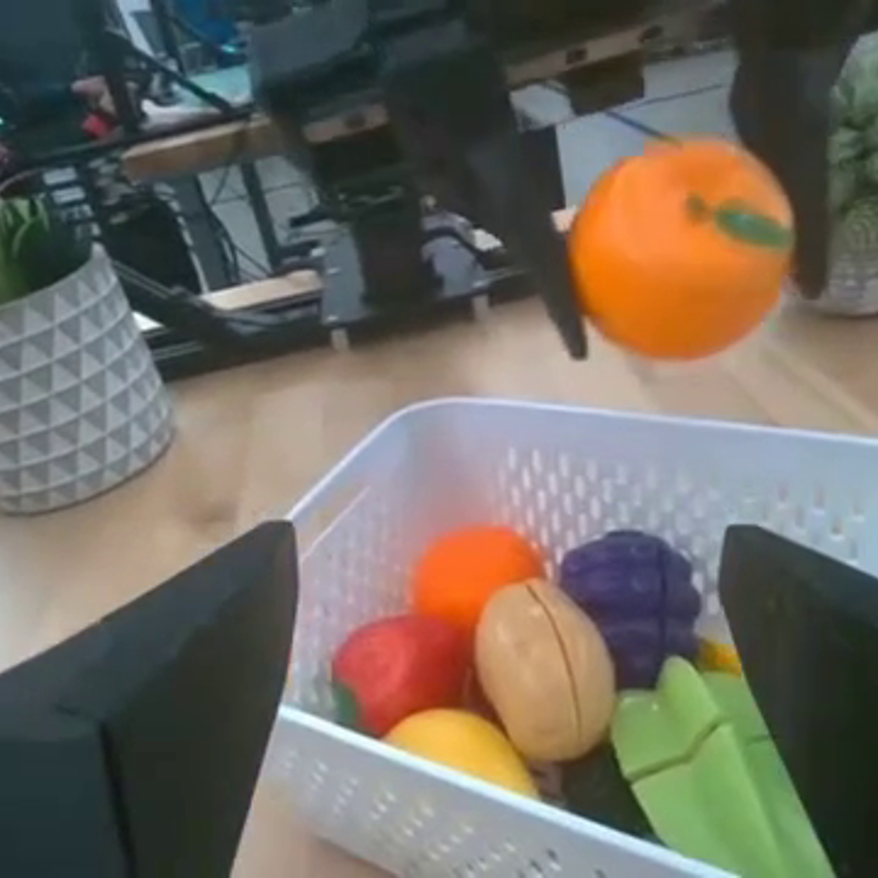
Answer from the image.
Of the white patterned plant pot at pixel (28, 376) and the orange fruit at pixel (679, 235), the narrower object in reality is the orange fruit.
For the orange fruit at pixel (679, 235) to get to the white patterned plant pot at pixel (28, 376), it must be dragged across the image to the left.
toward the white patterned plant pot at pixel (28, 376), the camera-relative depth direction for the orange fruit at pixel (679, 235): farther
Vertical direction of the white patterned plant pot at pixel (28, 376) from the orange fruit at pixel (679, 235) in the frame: down
